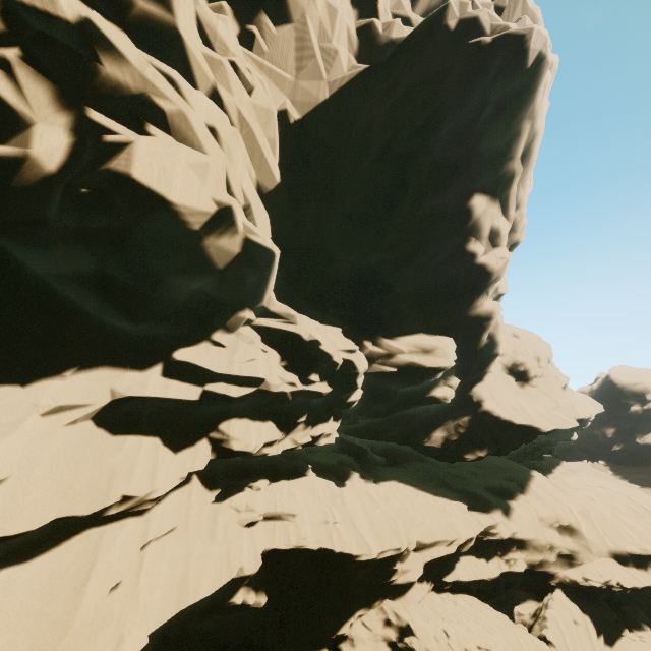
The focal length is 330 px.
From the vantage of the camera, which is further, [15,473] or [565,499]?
[565,499]

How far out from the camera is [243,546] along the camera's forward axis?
39.1ft

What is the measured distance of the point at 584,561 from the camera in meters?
21.5

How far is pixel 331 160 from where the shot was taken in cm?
1836

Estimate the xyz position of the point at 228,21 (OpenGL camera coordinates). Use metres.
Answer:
(-3.59, 11.23, -12.04)

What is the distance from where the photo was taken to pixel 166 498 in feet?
34.1

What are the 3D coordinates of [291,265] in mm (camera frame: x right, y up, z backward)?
(-1999, 3491, -19094)

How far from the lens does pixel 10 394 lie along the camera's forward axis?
23.1 feet

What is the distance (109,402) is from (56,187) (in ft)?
17.9

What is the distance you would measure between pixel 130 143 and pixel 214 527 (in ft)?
36.3

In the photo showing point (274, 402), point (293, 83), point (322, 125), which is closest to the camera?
point (274, 402)

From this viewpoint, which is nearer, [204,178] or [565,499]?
[204,178]

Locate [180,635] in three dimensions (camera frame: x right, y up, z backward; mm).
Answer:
(-5570, -11902, -12508)

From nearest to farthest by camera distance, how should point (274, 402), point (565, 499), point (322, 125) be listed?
point (274, 402) < point (322, 125) < point (565, 499)

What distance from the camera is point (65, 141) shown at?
6707 mm

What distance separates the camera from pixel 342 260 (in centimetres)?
2238

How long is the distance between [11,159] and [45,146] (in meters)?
0.63

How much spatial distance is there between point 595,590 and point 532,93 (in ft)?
102

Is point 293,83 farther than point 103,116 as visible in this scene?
Yes

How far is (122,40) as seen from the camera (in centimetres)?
686

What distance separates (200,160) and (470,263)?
21066 millimetres

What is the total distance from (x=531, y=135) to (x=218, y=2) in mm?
21764

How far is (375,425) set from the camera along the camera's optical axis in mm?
28484
